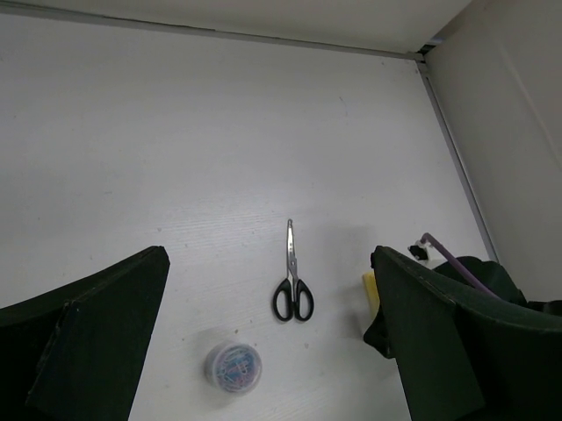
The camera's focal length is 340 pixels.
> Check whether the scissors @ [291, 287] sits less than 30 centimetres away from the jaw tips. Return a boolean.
False
